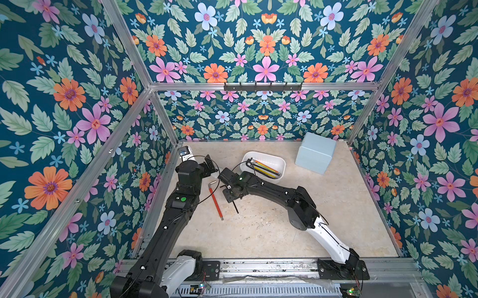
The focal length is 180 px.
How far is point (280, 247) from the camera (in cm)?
81.8
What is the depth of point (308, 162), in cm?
96.5
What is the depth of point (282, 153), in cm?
116.0
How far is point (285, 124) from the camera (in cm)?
116.8
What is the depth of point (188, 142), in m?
1.236
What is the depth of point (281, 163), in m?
1.053
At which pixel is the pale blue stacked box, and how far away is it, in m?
(316, 153), 0.949 m
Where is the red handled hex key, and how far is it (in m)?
(210, 189), 0.994 m
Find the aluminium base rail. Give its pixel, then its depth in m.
(323, 273), 0.741 m
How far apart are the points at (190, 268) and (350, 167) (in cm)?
98.8
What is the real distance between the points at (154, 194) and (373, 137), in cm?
128.4
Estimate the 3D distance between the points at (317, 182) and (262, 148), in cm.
39.7
